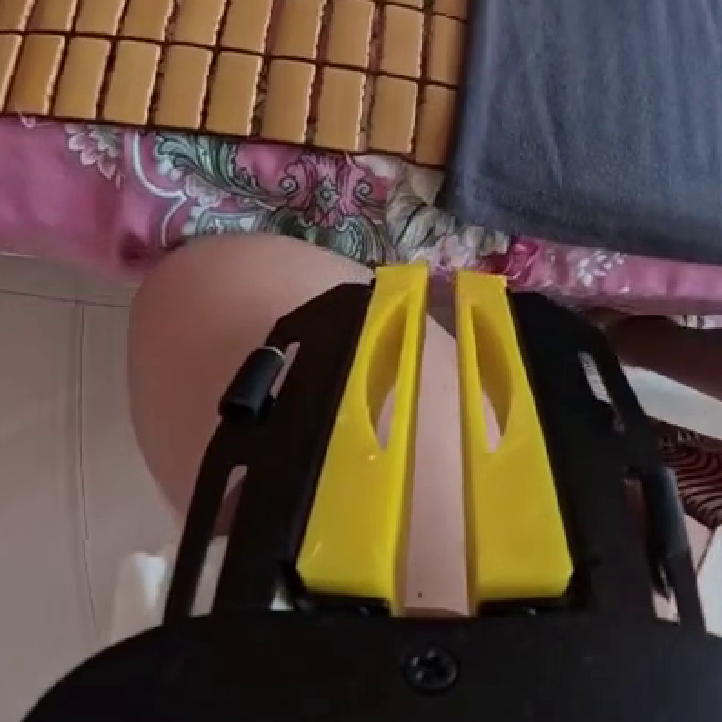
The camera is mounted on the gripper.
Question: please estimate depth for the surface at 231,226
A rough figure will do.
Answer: about 26 cm

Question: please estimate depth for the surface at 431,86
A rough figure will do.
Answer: about 23 cm

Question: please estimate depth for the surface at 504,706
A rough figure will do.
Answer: about 5 cm

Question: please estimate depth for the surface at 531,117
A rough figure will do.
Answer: about 24 cm

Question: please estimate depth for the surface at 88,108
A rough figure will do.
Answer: about 21 cm

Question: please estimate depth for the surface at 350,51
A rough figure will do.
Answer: about 22 cm

